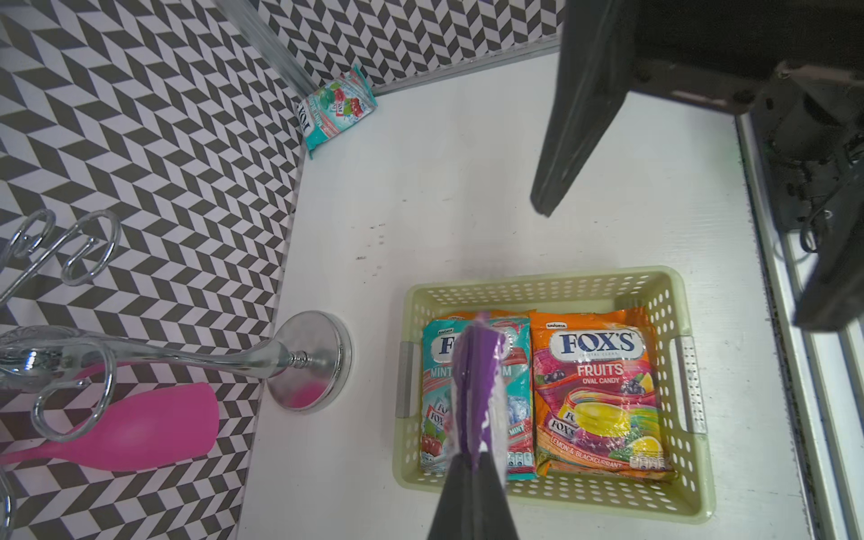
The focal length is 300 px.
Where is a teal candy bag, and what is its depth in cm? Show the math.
Location: (340, 104)
Opposite edges: (302, 130), (369, 86)
Span in pixels = √((369 − 302)² + (130 − 86)²) = 80 px
True span ≈ 14.3 cm
Distance = focal length × true span ÷ span in pixels = 300 × 14.3 ÷ 80 = 53.6 cm
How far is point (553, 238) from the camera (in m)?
0.41
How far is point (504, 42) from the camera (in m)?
0.54
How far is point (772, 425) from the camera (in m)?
0.31
